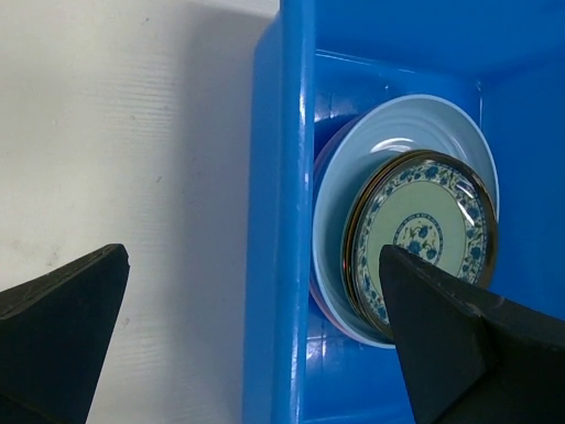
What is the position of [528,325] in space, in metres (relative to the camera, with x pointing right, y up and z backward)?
(0.045, -0.021, -0.079)

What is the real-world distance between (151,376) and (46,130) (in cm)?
17.9

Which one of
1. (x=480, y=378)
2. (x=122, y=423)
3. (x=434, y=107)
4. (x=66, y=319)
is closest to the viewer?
(x=480, y=378)

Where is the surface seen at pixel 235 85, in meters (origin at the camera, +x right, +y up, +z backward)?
(-0.035, 0.094, -0.319)

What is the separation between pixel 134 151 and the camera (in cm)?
29.1

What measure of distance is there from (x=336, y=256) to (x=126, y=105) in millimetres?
182

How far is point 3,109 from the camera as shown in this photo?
25.7 cm

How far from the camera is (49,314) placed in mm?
95

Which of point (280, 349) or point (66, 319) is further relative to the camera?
point (280, 349)

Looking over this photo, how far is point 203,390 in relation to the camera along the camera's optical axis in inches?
12.50

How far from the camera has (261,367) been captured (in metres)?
0.237

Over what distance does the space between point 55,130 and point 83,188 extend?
40 millimetres

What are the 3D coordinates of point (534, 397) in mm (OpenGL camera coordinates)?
(38, -28, -65)

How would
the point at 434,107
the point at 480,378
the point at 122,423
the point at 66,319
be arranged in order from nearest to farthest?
1. the point at 480,378
2. the point at 66,319
3. the point at 122,423
4. the point at 434,107

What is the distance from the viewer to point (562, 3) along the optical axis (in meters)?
0.294

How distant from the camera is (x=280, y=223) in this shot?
20.7cm

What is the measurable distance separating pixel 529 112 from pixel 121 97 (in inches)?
13.52

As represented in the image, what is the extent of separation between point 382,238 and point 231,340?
13.9 cm

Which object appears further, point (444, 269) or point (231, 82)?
point (444, 269)

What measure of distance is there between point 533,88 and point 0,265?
1.436 feet

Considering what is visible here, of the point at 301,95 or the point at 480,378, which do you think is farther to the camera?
the point at 301,95

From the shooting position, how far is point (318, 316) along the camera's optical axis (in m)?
0.354

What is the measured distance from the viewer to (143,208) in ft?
0.966
